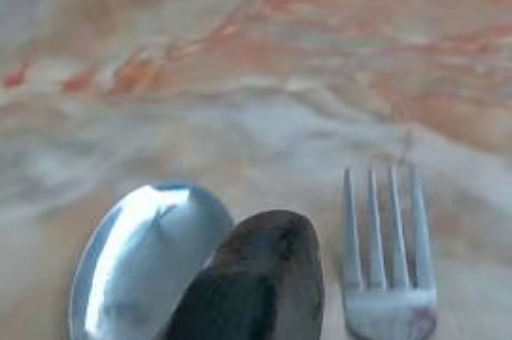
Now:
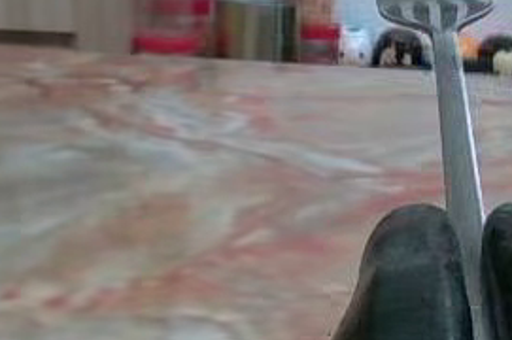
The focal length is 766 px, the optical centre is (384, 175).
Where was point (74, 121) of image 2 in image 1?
out of view
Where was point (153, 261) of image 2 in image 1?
[184, 20]
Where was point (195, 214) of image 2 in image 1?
out of view
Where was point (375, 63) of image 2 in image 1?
out of view
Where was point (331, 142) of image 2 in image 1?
out of view
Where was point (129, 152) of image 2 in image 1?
out of view
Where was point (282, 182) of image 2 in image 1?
out of view
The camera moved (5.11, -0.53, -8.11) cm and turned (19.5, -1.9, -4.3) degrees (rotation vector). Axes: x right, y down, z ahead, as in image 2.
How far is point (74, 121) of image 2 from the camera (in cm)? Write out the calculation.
Match in image 1: out of view, so can't triangulate
Depth ~ 64.2 cm
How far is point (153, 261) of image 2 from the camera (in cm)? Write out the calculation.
Match in image 1: (184, 20)
Lens distortion: small
Corrected for the turn = (184, 20) rotated by (-19.5, 1.9, 4.3) degrees = (216, 270)
Disparity in x = 216 - 153 = 63 px
Pixels from centre = 216 - 384 = -168 px
Depth = (focal length * move right - pixels from centre * move ahead) / disparity = (766 * 5.11 - (-168) * (-8.11)) / 63 = (3914.26 - 1362.48) / 63 = 2551.78 / 63 = 40.5 cm
